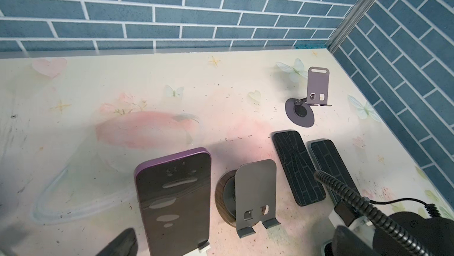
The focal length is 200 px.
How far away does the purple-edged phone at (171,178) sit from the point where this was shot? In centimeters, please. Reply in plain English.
From where the picture was taken, the purple-edged phone is about 18.5 cm away.
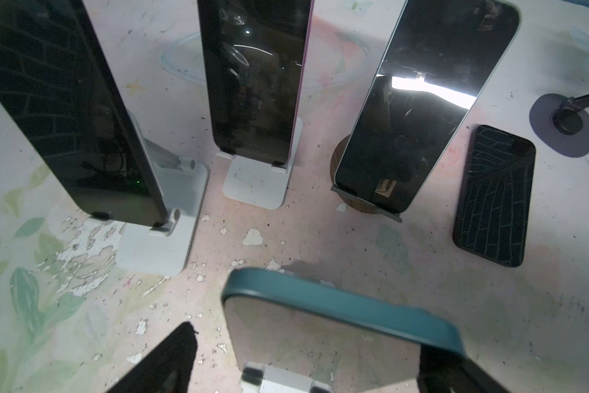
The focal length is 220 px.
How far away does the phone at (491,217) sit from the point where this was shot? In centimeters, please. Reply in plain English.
From where the picture was taken, the phone at (491,217) is about 24.7 cm away.
